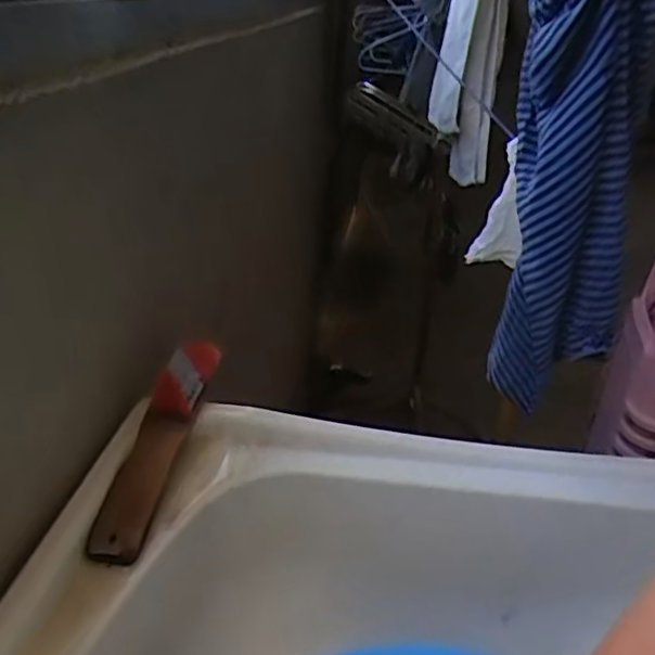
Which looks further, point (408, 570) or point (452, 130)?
point (452, 130)

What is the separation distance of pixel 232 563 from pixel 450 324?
1342 mm

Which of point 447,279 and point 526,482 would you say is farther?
point 447,279

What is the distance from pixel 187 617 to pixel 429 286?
1.306 metres

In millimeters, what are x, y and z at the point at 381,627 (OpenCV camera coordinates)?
(48, 268, 601)

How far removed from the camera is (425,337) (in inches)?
73.68

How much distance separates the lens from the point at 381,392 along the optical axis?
2.209m

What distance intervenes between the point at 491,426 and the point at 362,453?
4.756ft

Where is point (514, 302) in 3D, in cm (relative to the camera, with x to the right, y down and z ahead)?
(16.0, -2.2, 57.6)

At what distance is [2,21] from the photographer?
15.80 inches

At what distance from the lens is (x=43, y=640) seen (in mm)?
412

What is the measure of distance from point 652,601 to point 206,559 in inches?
13.62

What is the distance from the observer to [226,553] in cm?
56.3

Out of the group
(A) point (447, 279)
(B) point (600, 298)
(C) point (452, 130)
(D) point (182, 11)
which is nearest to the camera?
(B) point (600, 298)

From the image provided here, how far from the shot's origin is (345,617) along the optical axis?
59.8 centimetres

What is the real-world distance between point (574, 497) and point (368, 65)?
3.327 feet

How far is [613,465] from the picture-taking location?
55.9 centimetres

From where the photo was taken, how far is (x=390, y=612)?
1.963 ft

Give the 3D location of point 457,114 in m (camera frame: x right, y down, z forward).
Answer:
(0.210, -0.345, 1.088)

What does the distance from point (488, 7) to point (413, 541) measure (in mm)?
821

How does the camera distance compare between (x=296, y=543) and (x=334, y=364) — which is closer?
(x=296, y=543)

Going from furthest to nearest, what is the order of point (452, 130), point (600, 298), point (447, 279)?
point (447, 279), point (452, 130), point (600, 298)

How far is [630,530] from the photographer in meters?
0.543
